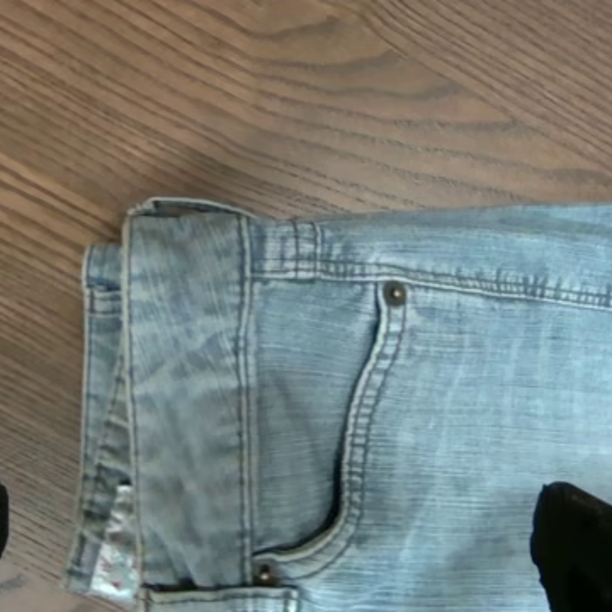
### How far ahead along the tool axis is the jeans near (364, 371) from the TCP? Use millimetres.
141

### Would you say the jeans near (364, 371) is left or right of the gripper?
right

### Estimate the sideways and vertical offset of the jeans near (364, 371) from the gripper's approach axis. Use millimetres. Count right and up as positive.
(41, -63)

